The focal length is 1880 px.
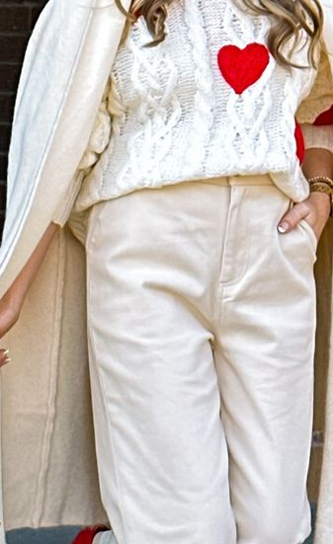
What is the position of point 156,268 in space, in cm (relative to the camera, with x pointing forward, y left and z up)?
(361, 2, 1)

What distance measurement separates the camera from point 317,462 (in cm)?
493

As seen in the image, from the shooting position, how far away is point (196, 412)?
11.9ft

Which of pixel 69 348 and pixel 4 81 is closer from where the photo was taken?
pixel 69 348

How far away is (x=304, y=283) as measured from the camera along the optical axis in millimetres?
3754

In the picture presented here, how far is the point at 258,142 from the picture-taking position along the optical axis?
3.59 metres

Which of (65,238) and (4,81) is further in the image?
(4,81)

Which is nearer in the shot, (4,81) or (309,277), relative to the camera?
(309,277)

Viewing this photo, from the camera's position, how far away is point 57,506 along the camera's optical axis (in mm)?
3934

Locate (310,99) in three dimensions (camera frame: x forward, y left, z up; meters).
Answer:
(3.88, -0.30, 0.36)

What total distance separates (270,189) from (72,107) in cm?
42

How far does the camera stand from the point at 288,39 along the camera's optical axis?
365 centimetres

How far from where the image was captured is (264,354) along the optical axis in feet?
12.1

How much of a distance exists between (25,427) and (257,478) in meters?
0.51

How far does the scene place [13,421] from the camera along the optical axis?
387 centimetres

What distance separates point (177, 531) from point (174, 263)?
52cm

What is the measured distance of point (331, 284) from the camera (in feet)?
13.2

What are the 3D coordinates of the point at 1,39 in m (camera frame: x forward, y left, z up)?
(6.75, 0.59, 0.83)

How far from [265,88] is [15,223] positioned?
0.55 meters

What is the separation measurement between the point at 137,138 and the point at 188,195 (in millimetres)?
151

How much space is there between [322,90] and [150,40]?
0.46 metres
